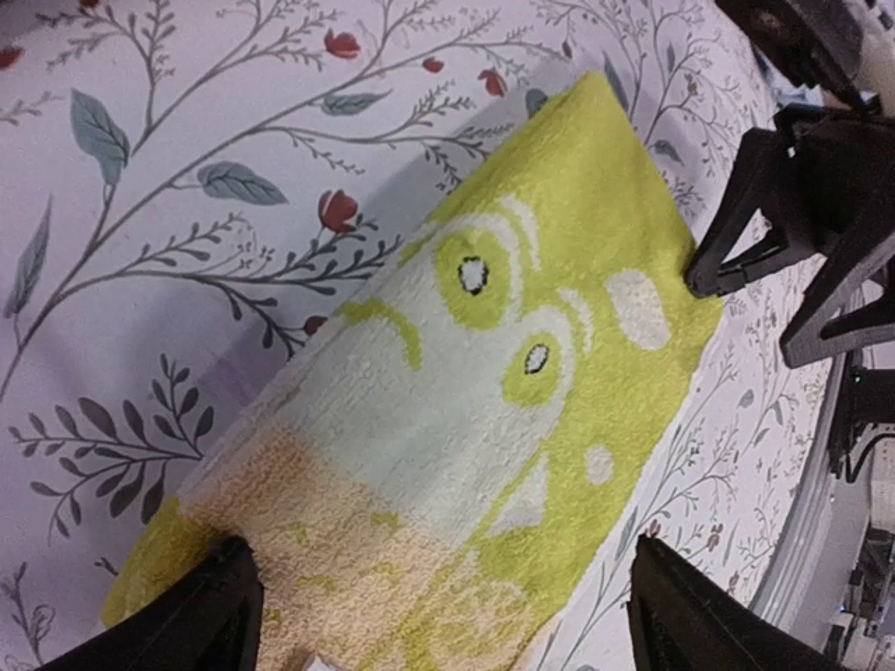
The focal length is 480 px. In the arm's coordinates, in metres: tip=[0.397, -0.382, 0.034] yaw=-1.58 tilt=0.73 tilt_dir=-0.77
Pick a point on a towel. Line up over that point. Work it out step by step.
Towel: at (427, 478)
Spot straight below the gripper: (401, 540)
Offset right in the image ≈ 0.007 m
Offset up in the image ≈ 0.015 m
Image right, in the arm's axes = (cos(yaw), sin(yaw)) = (cos(-1.58), sin(-1.58)) = (-0.009, -1.000)
Image up, in the arm's axes = (-sin(yaw), cos(yaw)) = (1.000, -0.009)
Move = offset right × image right + offset up × image up = 0.007 × (-0.009, -1.000) + 0.015 × (1.000, -0.009) = (0.015, -0.007) m
New position = tip + move = (0.397, -0.382) + (0.015, -0.007) = (0.412, -0.389) m
Length of the move = √(0.015² + (-0.007)²) = 0.017 m
Lined up before the move (within 0.02 m)? 0.017 < 0.02, so yes
